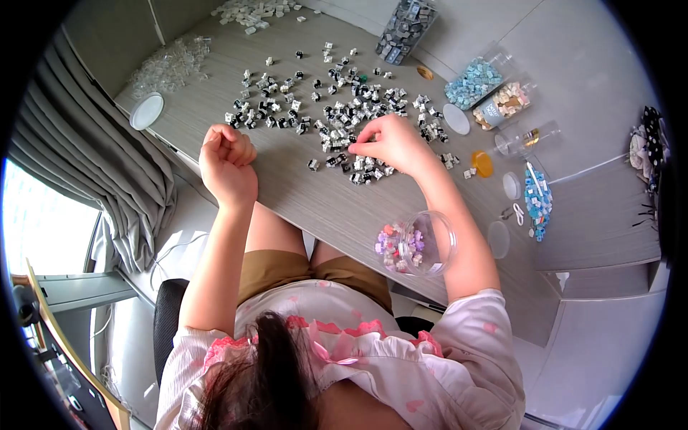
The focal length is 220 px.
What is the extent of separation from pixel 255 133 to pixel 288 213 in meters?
0.144

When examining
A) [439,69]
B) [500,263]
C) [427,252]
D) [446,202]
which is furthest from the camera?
[439,69]

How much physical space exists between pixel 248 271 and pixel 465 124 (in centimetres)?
57.5

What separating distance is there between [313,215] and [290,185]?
2.17 inches

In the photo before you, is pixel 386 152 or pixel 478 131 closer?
pixel 386 152

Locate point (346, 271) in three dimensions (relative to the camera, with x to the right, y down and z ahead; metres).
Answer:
(0.014, 0.130, 0.479)

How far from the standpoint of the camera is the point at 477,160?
0.410 m

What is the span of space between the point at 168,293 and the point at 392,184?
1.442ft

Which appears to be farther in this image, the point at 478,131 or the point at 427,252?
the point at 478,131

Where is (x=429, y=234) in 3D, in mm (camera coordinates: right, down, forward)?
(146, 35, 340)

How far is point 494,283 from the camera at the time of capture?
280 millimetres

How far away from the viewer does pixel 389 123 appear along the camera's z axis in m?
0.277

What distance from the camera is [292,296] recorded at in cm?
35.6

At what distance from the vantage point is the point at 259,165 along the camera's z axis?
1.032 ft

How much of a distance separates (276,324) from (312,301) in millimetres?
108

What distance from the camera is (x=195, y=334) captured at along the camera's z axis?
0.226 meters

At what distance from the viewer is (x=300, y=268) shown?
0.455 m

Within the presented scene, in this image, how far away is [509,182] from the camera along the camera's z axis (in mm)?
440

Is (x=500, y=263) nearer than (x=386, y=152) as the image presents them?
No

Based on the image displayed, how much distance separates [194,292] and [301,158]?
0.256 m

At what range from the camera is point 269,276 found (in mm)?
412

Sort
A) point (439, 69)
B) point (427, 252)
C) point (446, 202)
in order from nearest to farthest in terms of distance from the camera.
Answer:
point (446, 202), point (427, 252), point (439, 69)

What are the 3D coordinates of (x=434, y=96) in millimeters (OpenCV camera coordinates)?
(219, -269, 424)
